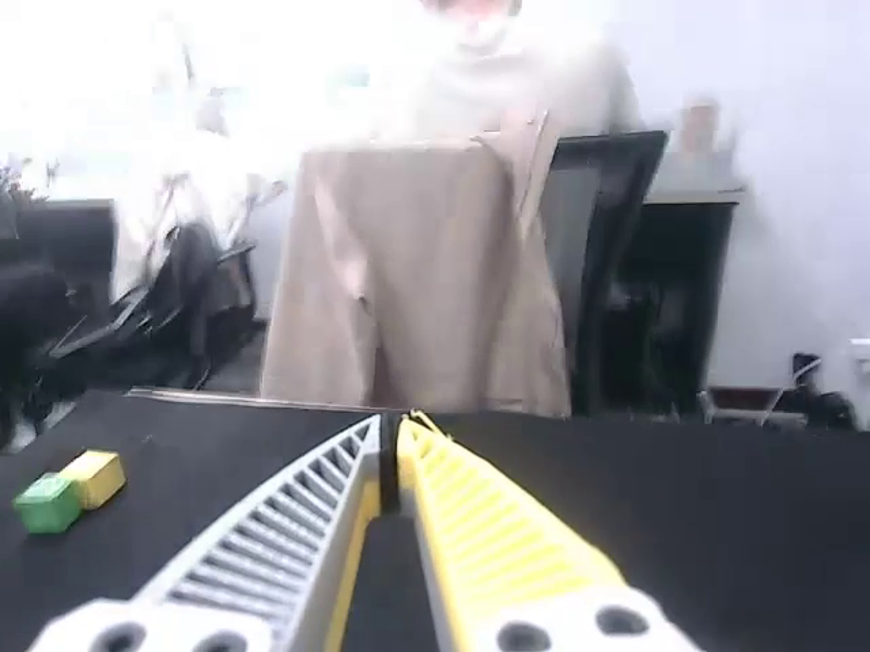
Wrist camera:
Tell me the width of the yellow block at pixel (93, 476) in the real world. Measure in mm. Around 39 mm.
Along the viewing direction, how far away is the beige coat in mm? Around 734 mm.
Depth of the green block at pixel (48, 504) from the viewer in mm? Around 463 mm.
